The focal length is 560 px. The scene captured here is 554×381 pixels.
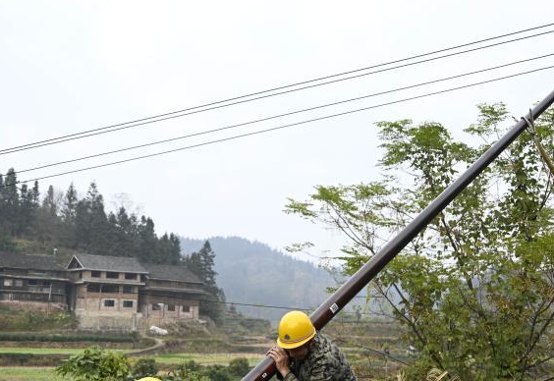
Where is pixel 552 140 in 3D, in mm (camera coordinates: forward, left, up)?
(10505, -5346, 969)

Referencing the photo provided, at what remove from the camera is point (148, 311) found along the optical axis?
56.6 m

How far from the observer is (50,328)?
51.1 m

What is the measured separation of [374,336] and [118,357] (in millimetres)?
6371

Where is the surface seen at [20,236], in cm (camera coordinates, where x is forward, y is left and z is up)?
(6871, 3000, -552)

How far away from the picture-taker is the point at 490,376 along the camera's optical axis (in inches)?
315

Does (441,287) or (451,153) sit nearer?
(441,287)

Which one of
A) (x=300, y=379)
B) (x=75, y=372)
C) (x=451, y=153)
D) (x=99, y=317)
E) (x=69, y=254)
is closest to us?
(x=300, y=379)

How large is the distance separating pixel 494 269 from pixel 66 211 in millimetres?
74798

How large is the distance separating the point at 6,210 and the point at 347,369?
2908 inches

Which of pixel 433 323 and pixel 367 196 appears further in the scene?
pixel 367 196

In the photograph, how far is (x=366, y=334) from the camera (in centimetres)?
1047

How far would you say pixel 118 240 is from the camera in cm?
6670

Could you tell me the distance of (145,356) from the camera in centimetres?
4259

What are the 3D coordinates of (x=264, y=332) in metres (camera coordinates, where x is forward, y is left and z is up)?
(67.27, 1.44, -17.24)

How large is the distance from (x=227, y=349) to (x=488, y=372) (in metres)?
47.3

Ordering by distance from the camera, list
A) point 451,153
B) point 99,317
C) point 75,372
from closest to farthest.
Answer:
point 75,372
point 451,153
point 99,317

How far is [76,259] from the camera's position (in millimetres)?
55102

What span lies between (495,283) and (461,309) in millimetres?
772

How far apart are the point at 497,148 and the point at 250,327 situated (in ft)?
209

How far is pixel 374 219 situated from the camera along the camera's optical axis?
35.5 feet

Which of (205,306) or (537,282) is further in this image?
(205,306)

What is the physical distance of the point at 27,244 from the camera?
66457mm
